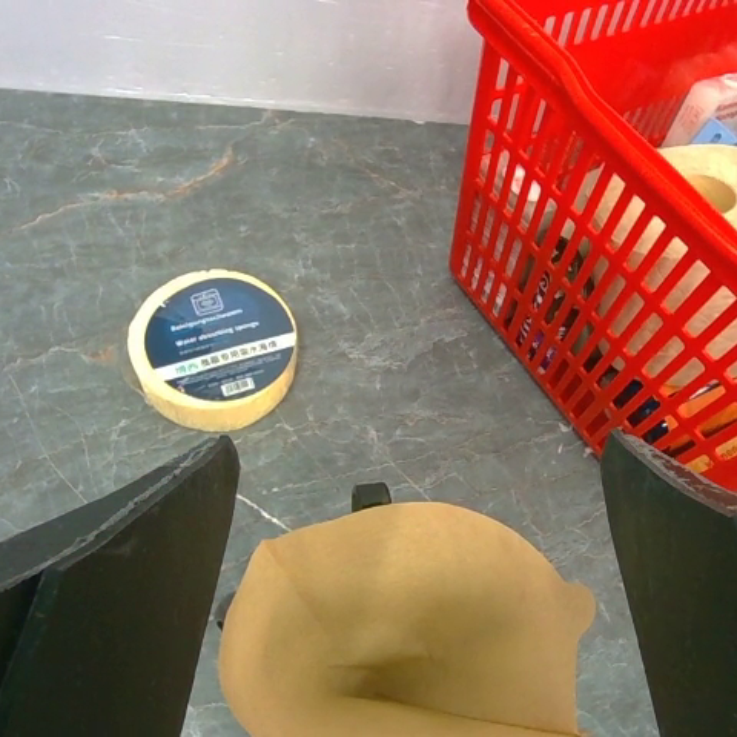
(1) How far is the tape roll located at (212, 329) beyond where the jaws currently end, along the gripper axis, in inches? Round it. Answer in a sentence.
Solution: The along-axis distance from the fingertips to the tape roll located at (212, 329) works out to 9 in.
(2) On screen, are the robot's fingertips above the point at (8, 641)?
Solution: Yes.
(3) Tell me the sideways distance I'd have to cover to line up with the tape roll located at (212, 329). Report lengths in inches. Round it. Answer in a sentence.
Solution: Laterally, the tape roll located at (212, 329) lies away from the gripper tips by 5 in left.
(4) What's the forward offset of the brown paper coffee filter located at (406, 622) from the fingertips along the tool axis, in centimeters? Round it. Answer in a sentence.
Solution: In the gripper's forward direction, the gap from the tips to the brown paper coffee filter located at (406, 622) measures 1 cm.
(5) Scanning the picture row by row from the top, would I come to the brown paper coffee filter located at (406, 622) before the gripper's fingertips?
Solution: No.
